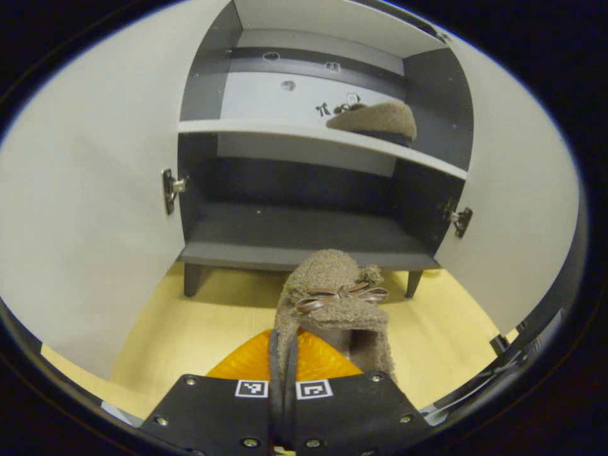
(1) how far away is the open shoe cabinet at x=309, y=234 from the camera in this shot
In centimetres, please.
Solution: 35.7 centimetres.
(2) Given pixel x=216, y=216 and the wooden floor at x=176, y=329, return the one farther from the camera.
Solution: Pixel x=216, y=216.
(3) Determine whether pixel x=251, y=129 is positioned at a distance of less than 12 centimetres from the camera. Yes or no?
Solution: No.
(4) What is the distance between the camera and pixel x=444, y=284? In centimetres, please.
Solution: 45.3 centimetres.
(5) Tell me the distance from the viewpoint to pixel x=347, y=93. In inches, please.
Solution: 15.7 inches.
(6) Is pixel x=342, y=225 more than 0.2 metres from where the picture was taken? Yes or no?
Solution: Yes.
